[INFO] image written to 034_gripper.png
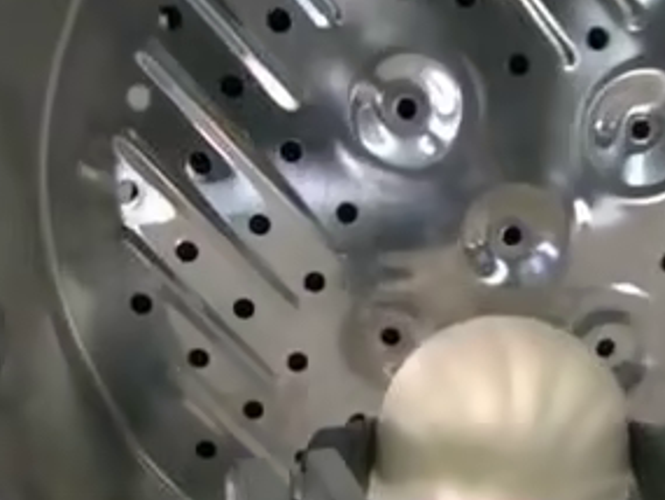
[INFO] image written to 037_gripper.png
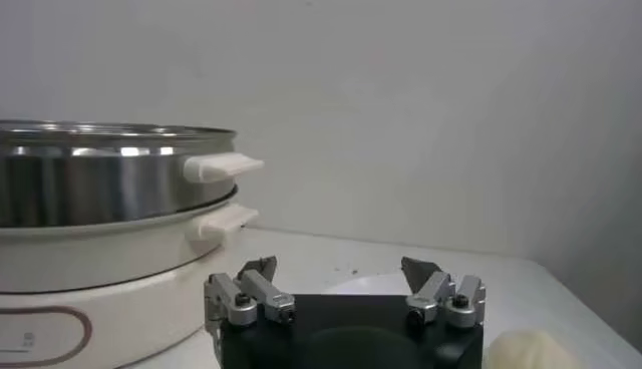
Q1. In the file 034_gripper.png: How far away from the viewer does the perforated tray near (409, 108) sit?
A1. 23.3 cm.

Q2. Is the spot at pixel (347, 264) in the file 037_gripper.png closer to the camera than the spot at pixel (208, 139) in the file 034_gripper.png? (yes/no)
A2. No.

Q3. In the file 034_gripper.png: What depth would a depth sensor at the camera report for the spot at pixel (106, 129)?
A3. 23.9 cm.

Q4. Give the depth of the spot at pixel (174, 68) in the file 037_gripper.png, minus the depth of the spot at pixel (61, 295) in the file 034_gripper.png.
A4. 45.8 cm.

